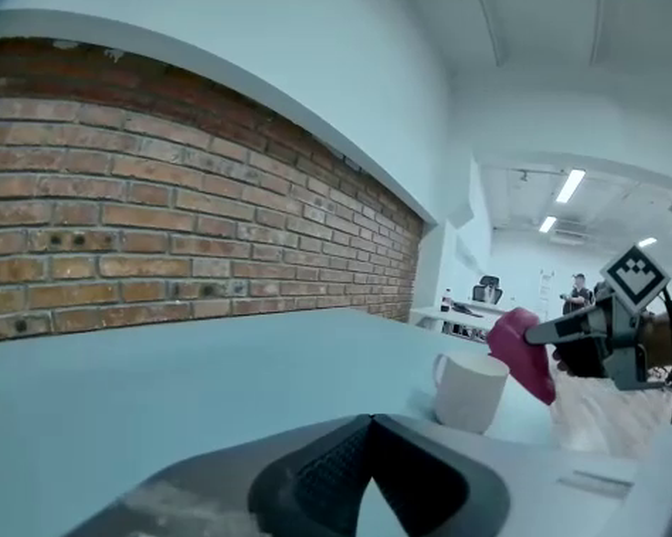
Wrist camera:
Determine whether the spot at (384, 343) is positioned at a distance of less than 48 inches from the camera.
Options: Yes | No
Yes
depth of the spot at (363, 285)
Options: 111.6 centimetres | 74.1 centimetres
111.6 centimetres
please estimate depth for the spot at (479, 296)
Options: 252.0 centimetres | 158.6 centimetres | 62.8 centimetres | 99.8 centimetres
252.0 centimetres
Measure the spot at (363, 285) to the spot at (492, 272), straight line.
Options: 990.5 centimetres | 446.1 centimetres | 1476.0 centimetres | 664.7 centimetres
446.1 centimetres
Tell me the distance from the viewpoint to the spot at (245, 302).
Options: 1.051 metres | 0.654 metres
0.654 metres
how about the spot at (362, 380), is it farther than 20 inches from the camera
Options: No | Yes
No
